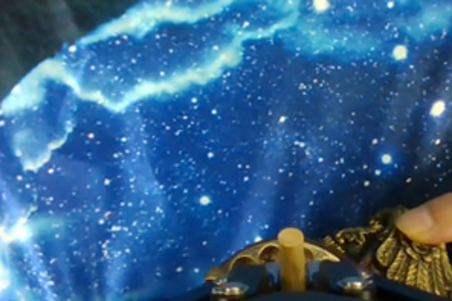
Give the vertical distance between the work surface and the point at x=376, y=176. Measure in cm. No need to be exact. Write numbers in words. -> zero centimetres
